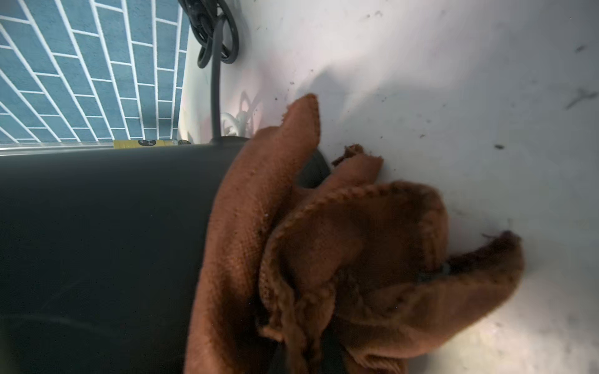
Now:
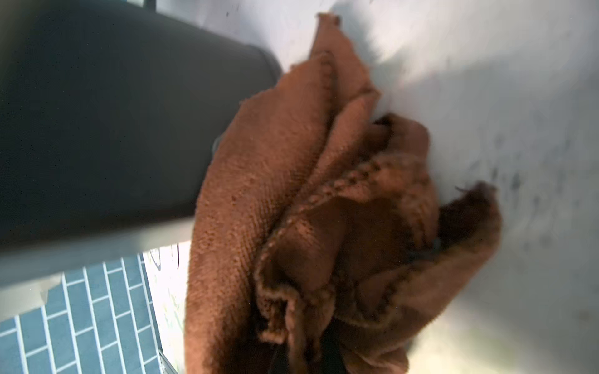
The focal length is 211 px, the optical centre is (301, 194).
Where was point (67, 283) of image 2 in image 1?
hidden
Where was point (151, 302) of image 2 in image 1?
hidden
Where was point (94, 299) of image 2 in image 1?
hidden
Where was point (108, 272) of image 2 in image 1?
hidden
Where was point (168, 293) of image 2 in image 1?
hidden
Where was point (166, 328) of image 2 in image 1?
hidden
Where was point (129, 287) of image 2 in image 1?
hidden
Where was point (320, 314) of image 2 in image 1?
on the gripper
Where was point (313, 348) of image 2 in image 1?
on the gripper
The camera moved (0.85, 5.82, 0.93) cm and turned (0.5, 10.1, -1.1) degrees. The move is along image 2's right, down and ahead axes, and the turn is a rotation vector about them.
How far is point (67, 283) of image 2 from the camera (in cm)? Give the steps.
Match in image 1: hidden, so can't triangulate
Depth ≈ 57.1 cm
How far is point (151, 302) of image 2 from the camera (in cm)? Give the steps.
Match in image 1: hidden, so can't triangulate
Depth ≈ 68.2 cm
